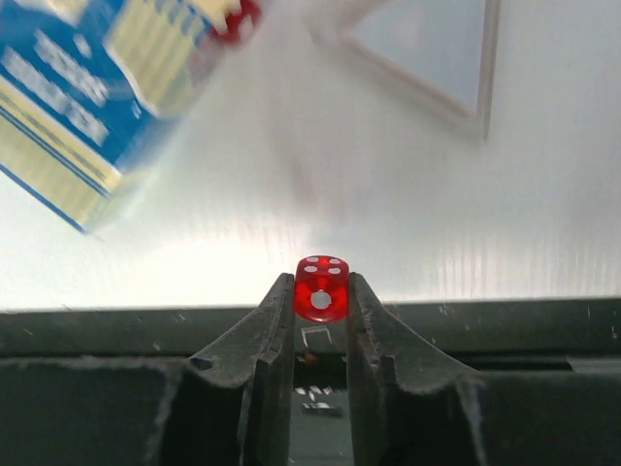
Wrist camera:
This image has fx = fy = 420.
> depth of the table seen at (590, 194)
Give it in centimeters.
The photo places the table seen at (590, 194) at a depth of 15.1 cm.
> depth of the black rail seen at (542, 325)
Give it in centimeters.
The photo places the black rail seen at (542, 325) at a depth of 18.5 cm.
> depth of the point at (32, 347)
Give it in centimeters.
The photo places the point at (32, 347) at a depth of 21.6 cm.
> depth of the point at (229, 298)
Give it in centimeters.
The photo places the point at (229, 298) at a depth of 18.9 cm.
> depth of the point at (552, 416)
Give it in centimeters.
The photo places the point at (552, 416) at a depth of 3.0 cm.
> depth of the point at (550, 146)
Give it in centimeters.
The photo places the point at (550, 146) at a depth of 14.9 cm.
